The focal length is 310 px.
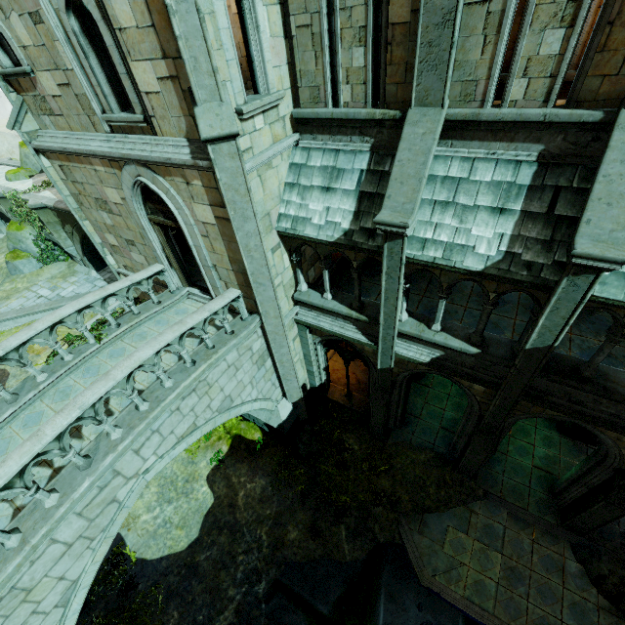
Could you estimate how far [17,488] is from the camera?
501 centimetres

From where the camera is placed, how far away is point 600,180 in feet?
15.7

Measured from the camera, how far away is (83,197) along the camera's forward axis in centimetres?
993

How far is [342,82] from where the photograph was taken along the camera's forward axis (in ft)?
21.5

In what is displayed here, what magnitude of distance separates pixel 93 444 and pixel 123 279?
4545 mm

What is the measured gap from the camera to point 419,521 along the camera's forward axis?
34.4 feet

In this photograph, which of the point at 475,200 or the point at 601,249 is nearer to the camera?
the point at 601,249

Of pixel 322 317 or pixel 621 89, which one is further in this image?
pixel 322 317

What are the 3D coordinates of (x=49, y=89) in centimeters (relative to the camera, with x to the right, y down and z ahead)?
(-641, -543, 761)

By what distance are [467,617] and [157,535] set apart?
10.2 m

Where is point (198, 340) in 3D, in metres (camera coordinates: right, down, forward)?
(-3.20, 0.78, 8.78)

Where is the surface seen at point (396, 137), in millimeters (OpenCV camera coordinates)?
(1807, -3749, 6684)

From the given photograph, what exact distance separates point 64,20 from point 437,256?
8.65 m

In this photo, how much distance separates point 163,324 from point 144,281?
4.56 ft

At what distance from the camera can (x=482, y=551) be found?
976 centimetres

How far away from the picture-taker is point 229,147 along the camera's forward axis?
5.79 metres

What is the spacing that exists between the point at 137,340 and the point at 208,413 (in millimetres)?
2943

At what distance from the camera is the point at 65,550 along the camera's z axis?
5.86 m

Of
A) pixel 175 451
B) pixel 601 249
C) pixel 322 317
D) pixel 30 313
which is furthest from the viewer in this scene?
pixel 30 313

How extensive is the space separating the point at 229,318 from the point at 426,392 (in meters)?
9.16

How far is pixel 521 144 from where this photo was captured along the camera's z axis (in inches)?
225

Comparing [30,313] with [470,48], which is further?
[30,313]

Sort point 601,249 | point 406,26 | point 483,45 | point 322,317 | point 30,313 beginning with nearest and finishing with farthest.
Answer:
point 601,249, point 483,45, point 406,26, point 322,317, point 30,313
